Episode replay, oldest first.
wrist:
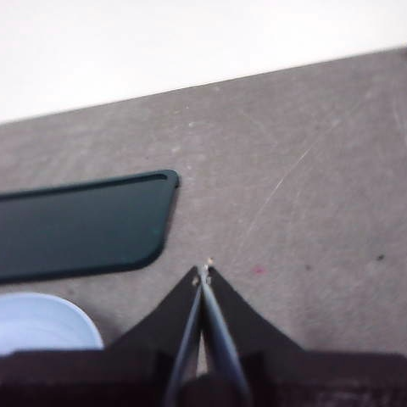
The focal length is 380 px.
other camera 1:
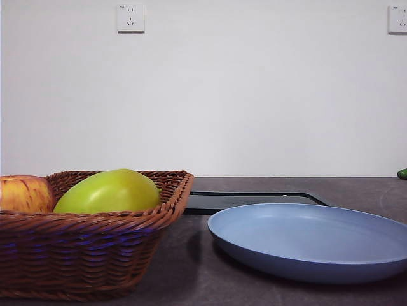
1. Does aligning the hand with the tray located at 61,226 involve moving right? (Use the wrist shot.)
nope
